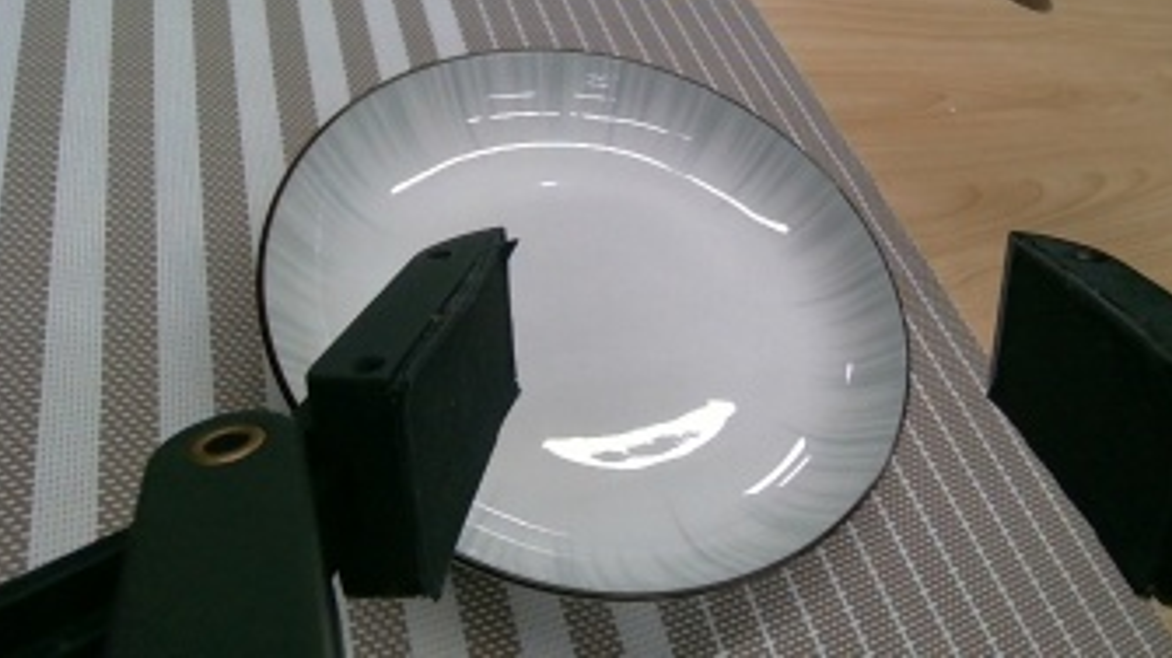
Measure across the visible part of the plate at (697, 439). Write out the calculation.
Actual span ≈ 17.3 cm
Opposite edges: (364, 97), (821, 536)
Span in pixels = √((821 - 364)² + (536 - 97)²) = 634 px
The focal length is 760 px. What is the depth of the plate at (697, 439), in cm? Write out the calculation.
Depth = focal length · actual span / span in pixels = 760 · 17.3 / 634 = 20.7 cm
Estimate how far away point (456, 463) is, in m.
0.080
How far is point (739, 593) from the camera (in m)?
0.196
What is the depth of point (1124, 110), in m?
0.443
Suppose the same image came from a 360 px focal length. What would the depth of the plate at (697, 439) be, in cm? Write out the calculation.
Depth = focal length · actual span / span in pixels = 360 · 17.3 / 634 = 9.8 cm
